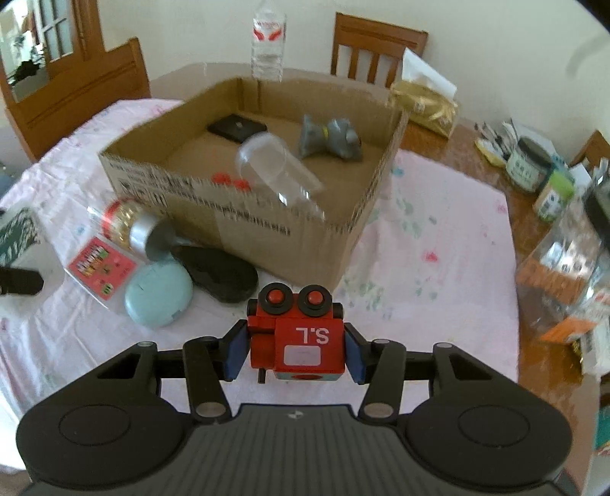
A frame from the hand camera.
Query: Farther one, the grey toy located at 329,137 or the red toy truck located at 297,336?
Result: the grey toy
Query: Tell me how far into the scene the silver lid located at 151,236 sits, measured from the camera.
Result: roughly 8.2 inches
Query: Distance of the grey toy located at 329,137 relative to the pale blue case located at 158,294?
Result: roughly 9.5 inches
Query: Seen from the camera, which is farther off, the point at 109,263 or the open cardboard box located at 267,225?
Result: the point at 109,263
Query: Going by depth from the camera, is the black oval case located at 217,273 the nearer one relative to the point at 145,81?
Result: yes
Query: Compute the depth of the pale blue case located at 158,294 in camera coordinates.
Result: roughly 7.7 inches
